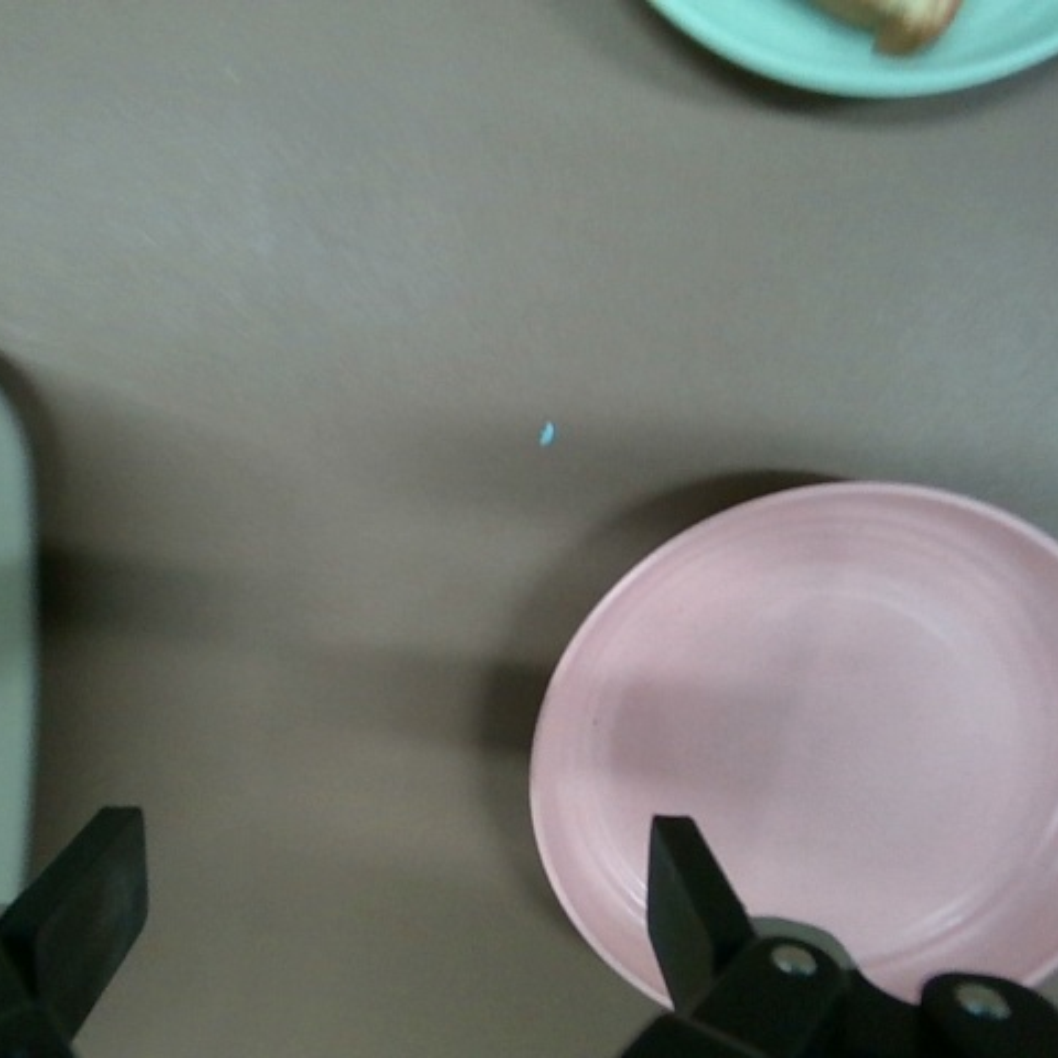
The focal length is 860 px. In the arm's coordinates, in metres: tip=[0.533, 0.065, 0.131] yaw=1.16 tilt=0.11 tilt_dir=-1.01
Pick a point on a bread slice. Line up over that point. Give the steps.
Bread slice: at (898, 38)
Going straight down, the gripper lands at: (445, 648)
Gap right in the picture ≈ 0.131 m
Gap up in the picture ≈ 0.181 m
Picture right, in the arm's axes = (cos(yaw), sin(yaw)) = (cos(1.16), sin(1.16)) = (0.399, 0.917)
Picture up, in the arm's axes = (-sin(yaw), cos(yaw)) = (-0.917, 0.399)
Move = gap right × picture right + gap up × picture up = 0.131 × (0.399, 0.917) + 0.181 × (-0.917, 0.399) = (-0.114, 0.192) m
Goal = tip + move = (0.533, 0.065) + (-0.114, 0.192) = (0.419, 0.257) m
Length of the move = √((-0.114)² + 0.192²) = 0.223 m
Lined up before the move (within 0.02 m)? 0.223 ≥ 0.02, so no
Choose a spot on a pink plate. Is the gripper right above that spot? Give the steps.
Pink plate: at (882, 684)
Going straight down, the gripper lands at: (445, 648)
Gap right in the picture ≈ 0.150 m
Gap up in the picture ≈ -0.014 m
Picture right, in the arm's axes = (cos(yaw), sin(yaw)) = (cos(1.16), sin(1.16)) = (0.399, 0.917)
Picture up, in the arm's axes = (-sin(yaw), cos(yaw)) = (-0.917, 0.399)
Move = gap right × picture right + gap up × picture up = 0.150 × (0.399, 0.917) + (-0.014) × (-0.917, 0.399) = (0.073, 0.132) m
Goal = tip + move = (0.533, 0.065) + (0.073, 0.132) = (0.606, 0.197) m
Length of the move = √(0.073² + 0.132²) = 0.151 m
Lined up (within 0.02 m)? 0.151 ≥ 0.02, so no
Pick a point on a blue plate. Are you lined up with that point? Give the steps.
Blue plate: at (790, 42)
Going straight down, the gripper lands at: (445, 648)
Gap right in the picture ≈ 0.103 m
Gap up in the picture ≈ 0.184 m
Picture right, in the arm's axes = (cos(yaw), sin(yaw)) = (cos(1.16), sin(1.16)) = (0.399, 0.917)
Picture up, in the arm's axes = (-sin(yaw), cos(yaw)) = (-0.917, 0.399)
Move = gap right × picture right + gap up × picture up = 0.103 × (0.399, 0.917) + 0.184 × (-0.917, 0.399) = (-0.128, 0.168) m
Goal = tip + move = (0.533, 0.065) + (-0.128, 0.168) = (0.405, 0.233) m
Length of the move = √((-0.128)² + 0.168²) = 0.211 m
Lined up (within 0.02 m)? 0.211 ≥ 0.02, so no
